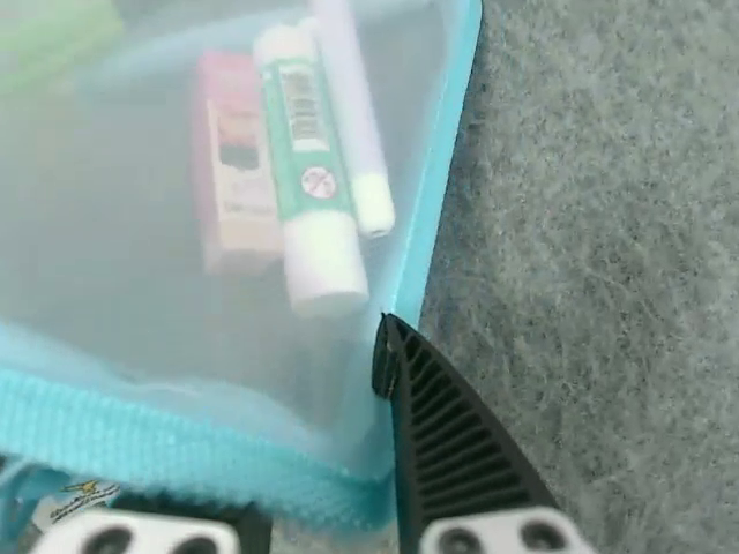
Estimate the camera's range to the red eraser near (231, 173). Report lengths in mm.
It's about 159 millimeters away.

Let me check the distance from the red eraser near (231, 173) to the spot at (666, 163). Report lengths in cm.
Straight line: 17.0 centimeters.

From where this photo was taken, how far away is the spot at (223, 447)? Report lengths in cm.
It's roughly 8.4 centimeters from the lens.

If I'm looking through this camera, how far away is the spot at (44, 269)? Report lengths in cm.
Maybe 14.3 centimeters.

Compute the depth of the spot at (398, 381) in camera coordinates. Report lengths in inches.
Roughly 4.3 inches.

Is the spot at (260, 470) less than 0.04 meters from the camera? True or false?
False.

